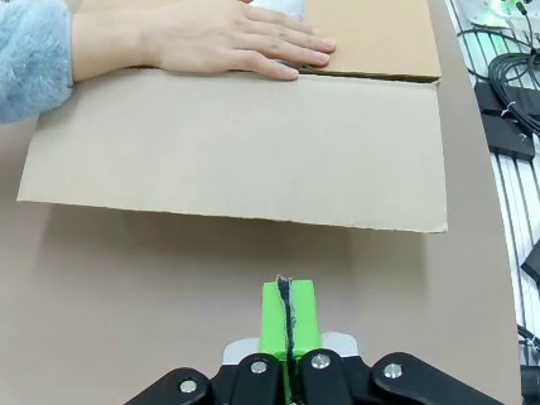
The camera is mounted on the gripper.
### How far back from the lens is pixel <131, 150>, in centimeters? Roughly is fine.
Close to 34cm.

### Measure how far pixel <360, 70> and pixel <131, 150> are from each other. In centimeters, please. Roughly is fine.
About 20cm, straight-line.

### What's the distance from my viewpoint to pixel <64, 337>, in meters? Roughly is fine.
Estimated at 0.35m.

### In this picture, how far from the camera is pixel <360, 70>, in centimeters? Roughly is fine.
Roughly 37cm.

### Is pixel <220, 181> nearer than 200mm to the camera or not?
no

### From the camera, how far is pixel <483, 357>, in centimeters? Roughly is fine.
It's about 34cm away.

